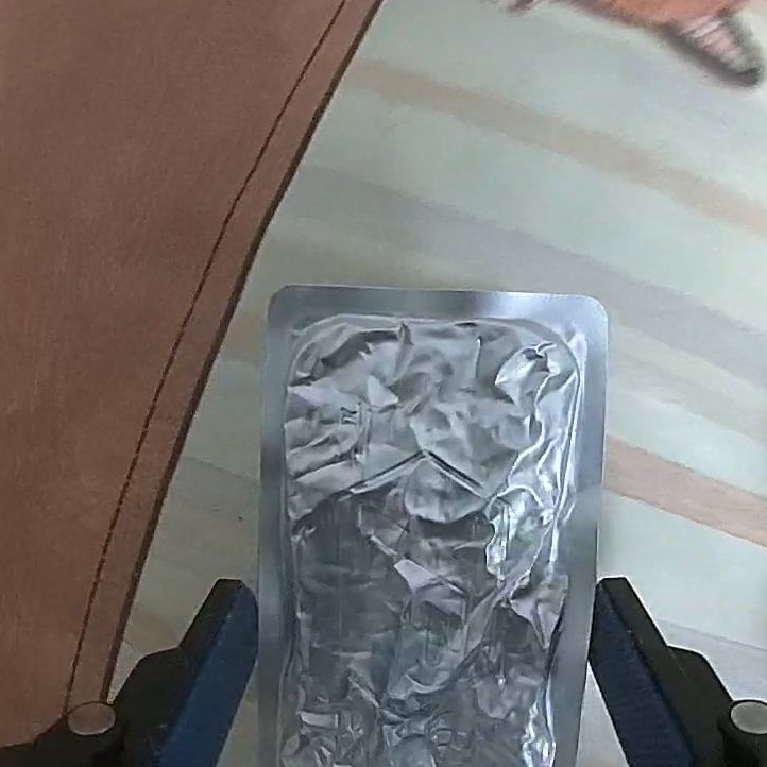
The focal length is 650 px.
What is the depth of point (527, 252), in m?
0.20
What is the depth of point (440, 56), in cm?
20.3
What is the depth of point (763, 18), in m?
0.21
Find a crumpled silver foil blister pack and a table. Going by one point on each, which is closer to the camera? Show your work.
Crumpled silver foil blister pack: pixel (429, 557), depth ≈ 13.1 cm
Table: pixel (734, 292), depth ≈ 19.7 cm
Comparison: 13.1 < 19.7
Closer: crumpled silver foil blister pack
